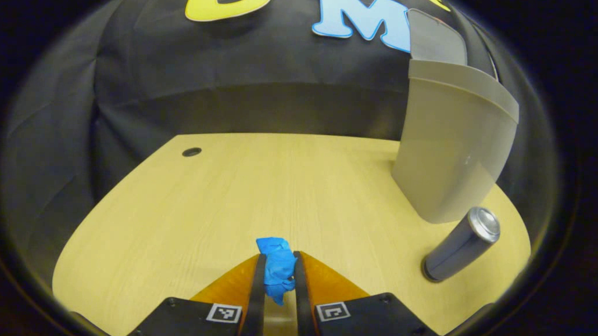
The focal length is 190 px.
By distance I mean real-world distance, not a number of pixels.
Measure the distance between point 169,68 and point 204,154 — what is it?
39.1 cm

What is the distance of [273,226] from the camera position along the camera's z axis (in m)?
0.257

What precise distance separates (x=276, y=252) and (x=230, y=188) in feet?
0.734

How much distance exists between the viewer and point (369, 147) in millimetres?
547

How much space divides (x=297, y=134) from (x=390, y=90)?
349 mm

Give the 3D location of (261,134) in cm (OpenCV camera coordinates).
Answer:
(-11.9, -12.1, 57.6)

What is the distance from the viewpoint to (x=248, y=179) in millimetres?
356

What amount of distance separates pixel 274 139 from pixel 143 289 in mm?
521

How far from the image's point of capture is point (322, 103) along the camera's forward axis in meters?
0.538

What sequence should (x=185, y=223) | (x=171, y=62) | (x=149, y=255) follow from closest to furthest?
(x=149, y=255) → (x=185, y=223) → (x=171, y=62)

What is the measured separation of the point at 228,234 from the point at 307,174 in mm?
214

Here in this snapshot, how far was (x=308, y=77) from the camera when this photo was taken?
0.492 meters

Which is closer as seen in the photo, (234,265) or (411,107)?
(234,265)

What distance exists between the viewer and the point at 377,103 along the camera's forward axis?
1.715 ft

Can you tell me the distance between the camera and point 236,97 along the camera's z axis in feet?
1.686

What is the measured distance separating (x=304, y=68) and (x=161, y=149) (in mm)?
515

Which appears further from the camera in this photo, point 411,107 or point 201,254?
point 411,107

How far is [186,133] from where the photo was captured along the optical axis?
573 millimetres

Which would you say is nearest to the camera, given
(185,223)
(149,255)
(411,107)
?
(149,255)

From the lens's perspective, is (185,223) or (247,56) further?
(247,56)

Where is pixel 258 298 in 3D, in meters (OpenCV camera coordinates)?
(-0.019, 0.078, 0.073)

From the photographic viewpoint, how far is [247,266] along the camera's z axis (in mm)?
113

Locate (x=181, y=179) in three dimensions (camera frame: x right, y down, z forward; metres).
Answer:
(-0.248, 0.025, 0.336)
